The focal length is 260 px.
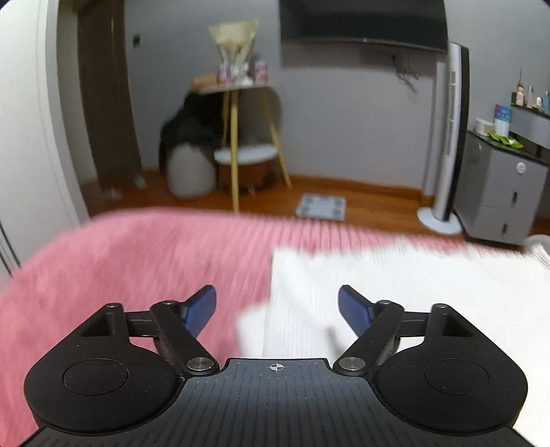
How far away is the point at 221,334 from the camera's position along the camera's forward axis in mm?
216

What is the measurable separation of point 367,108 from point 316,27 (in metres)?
0.592

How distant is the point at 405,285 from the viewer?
0.237 meters

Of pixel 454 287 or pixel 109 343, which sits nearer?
pixel 109 343

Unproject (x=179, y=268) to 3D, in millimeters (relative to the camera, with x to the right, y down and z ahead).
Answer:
(-115, 48, 290)

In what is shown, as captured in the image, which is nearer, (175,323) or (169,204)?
(175,323)

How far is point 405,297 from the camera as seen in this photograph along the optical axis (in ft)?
0.737

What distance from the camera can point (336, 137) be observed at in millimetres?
1566

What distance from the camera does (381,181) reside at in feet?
5.246

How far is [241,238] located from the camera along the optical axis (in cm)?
34.0

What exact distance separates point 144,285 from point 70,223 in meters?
1.129

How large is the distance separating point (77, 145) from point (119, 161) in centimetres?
59.3

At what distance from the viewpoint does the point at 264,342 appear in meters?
0.198

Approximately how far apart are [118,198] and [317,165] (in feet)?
5.336

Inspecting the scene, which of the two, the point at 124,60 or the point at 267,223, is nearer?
the point at 267,223

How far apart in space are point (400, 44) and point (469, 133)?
0.629 metres

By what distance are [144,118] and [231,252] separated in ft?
7.041

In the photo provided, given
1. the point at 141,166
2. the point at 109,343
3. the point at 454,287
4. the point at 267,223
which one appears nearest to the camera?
the point at 109,343

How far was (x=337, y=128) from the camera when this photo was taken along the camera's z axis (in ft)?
5.023

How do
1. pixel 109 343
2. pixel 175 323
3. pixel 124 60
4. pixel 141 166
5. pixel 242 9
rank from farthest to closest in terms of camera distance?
pixel 141 166 > pixel 124 60 > pixel 242 9 > pixel 175 323 > pixel 109 343

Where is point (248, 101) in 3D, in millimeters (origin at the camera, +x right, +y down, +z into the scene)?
(-184, -838, 1573)

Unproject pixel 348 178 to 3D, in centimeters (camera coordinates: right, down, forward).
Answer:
(48.2, -32.9, 167.0)

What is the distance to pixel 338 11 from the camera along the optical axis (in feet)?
3.452
